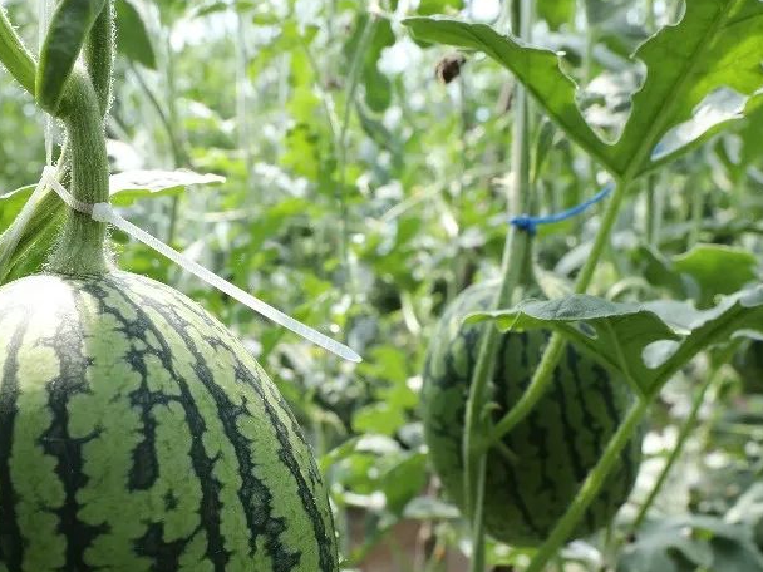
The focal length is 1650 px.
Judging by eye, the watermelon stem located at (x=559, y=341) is 32.8in from the camera.
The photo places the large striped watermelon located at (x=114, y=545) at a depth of 23.7in.
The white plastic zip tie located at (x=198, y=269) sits 25.6in from the camera.
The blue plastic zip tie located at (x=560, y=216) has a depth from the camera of 35.3in.
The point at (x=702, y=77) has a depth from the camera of 30.6in.
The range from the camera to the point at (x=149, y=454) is 24.0in.
